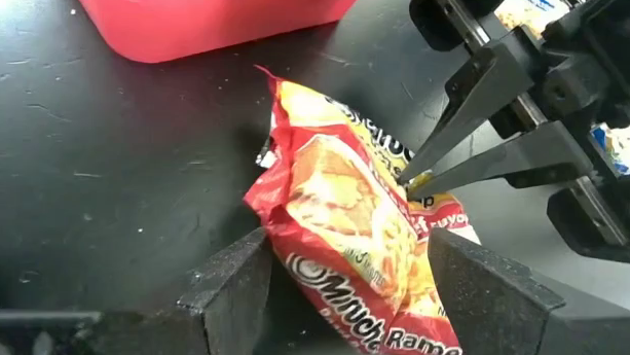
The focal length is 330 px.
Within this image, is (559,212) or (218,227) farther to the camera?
(559,212)

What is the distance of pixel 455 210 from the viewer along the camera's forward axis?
171 mm

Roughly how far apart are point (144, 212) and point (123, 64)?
80 millimetres

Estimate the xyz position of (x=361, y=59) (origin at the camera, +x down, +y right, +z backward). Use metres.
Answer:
(-0.088, 0.034, -0.248)

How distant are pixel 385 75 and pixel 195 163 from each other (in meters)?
0.158

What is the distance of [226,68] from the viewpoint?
0.197 m

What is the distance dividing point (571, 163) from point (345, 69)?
0.483 ft

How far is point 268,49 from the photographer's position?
0.706 feet

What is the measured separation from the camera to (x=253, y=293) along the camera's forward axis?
83 mm

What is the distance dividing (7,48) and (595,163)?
284mm

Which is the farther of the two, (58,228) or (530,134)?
(530,134)

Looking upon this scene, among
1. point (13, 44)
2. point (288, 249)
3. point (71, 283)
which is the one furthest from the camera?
point (13, 44)

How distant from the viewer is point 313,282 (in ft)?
0.370

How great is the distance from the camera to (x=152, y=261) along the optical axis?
0.142 metres

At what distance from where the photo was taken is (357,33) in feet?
0.845

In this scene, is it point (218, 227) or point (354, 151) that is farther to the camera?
point (218, 227)

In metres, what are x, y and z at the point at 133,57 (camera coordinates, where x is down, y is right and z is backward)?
(-0.061, -0.092, -0.169)

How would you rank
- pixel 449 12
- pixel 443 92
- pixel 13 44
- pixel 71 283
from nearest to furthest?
pixel 71 283
pixel 13 44
pixel 449 12
pixel 443 92

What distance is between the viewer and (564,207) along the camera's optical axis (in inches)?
7.25

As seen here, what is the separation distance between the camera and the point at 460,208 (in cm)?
17.0

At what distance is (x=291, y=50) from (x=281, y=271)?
143 millimetres

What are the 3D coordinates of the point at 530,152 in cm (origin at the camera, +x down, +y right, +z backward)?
(-1.2, 10.7, -16.2)

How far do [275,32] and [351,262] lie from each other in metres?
0.166
